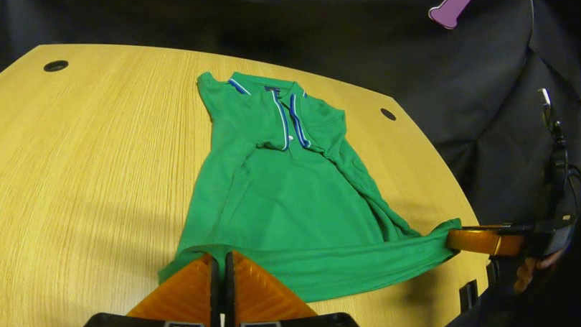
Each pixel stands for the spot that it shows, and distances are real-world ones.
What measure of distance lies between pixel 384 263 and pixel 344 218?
0.09 meters

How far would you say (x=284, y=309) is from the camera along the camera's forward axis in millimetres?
81

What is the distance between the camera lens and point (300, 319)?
67 mm

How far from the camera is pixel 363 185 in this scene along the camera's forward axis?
0.30 m

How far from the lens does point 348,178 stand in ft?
0.99

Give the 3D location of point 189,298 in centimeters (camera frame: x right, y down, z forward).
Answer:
(-3.9, 6.8, 7.6)

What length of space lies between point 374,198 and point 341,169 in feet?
0.21

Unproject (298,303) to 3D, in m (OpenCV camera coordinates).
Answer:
(0.009, 0.070, 0.086)

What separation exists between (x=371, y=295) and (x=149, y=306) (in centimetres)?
23.6

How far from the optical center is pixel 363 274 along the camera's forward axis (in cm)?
22.1

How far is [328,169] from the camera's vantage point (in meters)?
0.30

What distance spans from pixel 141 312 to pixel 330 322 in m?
0.07

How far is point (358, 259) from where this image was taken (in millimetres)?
228

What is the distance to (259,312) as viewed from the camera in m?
0.08

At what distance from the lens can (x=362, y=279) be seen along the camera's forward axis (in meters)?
0.22

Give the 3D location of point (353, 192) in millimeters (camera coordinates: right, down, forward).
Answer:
(83, 41, 290)
